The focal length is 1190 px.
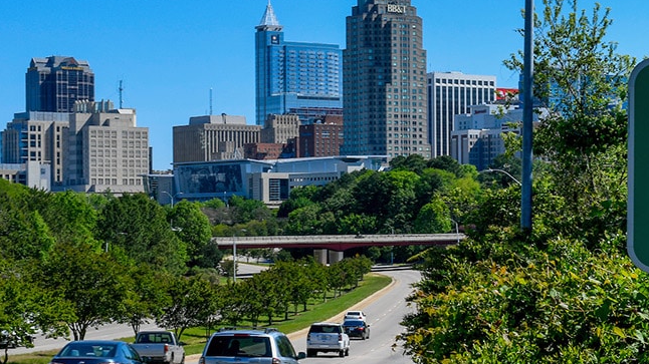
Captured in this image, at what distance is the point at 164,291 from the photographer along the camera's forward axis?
237 feet

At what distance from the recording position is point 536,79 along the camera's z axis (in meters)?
23.6

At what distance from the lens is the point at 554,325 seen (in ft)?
30.4

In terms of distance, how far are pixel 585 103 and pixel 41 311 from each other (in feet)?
107

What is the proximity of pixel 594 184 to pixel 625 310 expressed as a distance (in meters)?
15.6

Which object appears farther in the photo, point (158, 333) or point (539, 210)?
point (158, 333)

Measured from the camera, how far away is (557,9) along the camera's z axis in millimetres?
23678

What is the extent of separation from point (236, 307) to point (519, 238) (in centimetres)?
6225

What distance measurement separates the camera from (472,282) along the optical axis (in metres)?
12.6

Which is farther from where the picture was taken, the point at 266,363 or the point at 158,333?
the point at 158,333

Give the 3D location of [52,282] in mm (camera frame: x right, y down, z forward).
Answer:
(-12892, 4848, 59349)

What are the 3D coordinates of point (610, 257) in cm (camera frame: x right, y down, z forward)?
(250, 66, 1022)

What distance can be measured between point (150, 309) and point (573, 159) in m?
47.9

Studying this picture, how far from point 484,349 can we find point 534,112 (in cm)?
1578

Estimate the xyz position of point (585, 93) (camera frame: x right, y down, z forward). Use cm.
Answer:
(514, -176, 2313)

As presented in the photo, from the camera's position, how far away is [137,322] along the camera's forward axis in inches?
2709

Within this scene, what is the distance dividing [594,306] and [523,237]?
28.8ft

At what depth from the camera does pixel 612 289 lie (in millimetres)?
9059

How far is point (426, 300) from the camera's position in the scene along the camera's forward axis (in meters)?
16.2

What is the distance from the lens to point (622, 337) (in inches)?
338

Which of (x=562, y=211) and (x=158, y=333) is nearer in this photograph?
(x=562, y=211)
